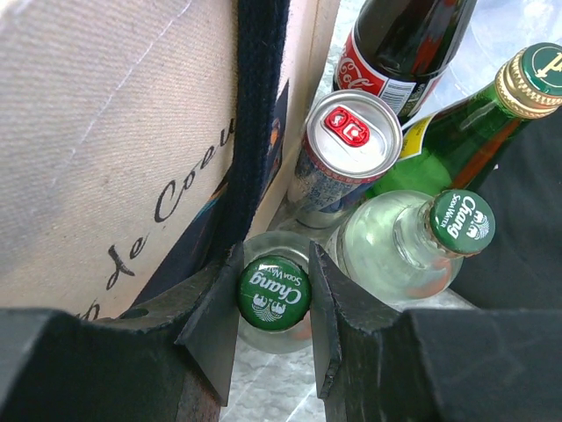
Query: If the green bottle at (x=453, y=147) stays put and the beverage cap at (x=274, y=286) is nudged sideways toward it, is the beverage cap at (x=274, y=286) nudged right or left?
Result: right
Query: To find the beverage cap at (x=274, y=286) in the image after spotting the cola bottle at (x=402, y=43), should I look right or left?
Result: left
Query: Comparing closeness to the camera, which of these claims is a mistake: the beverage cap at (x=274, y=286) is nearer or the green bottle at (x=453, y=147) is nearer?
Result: the green bottle is nearer
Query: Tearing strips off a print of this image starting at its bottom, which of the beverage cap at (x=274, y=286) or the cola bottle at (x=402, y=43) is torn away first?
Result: the beverage cap
